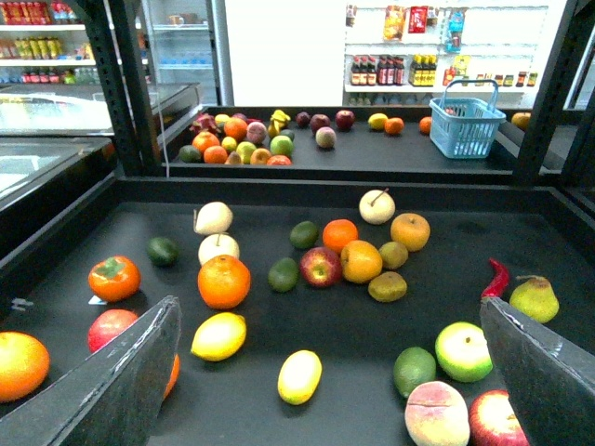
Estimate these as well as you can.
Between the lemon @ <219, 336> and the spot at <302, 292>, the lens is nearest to the lemon @ <219, 336>.
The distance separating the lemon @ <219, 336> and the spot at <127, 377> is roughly 52.8 centimeters.
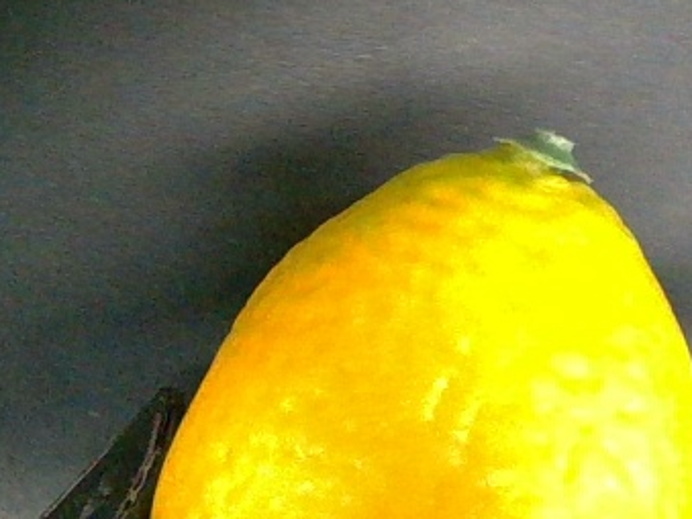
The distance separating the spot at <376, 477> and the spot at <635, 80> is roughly 9.5 centimeters.
